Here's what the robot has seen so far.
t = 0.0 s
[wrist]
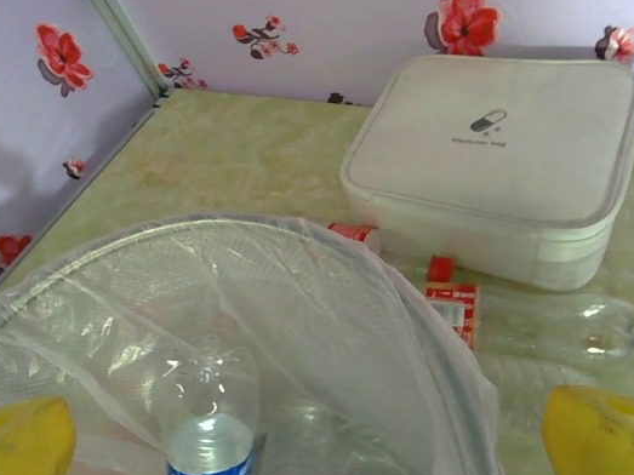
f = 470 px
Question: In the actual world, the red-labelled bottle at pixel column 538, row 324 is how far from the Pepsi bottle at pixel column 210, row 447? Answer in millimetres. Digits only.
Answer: 315

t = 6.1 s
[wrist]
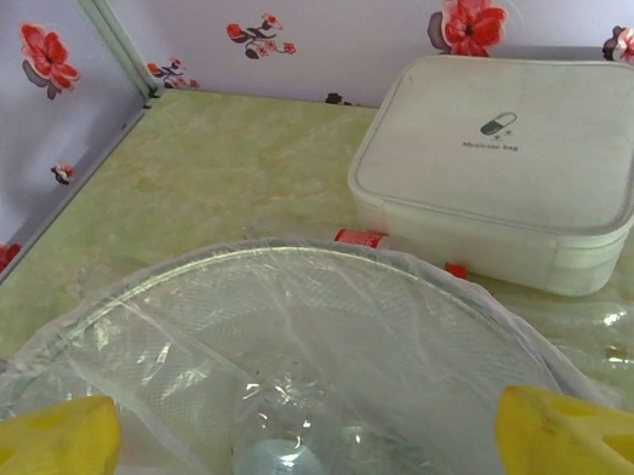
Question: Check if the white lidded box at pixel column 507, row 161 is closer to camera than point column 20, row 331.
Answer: Yes

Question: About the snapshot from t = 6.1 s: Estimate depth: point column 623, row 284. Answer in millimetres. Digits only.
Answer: 445

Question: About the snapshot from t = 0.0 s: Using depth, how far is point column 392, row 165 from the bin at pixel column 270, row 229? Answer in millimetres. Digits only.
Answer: 285

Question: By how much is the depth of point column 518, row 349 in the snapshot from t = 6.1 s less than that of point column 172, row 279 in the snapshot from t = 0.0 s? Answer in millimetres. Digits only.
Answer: 76

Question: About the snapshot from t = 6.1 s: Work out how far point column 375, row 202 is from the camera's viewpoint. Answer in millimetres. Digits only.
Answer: 465

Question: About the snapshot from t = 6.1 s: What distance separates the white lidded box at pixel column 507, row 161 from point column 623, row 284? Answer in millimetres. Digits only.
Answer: 156

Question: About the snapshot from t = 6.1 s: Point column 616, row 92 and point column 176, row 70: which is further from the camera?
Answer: point column 176, row 70

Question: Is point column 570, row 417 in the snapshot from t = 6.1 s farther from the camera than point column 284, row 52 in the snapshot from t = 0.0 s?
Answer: No

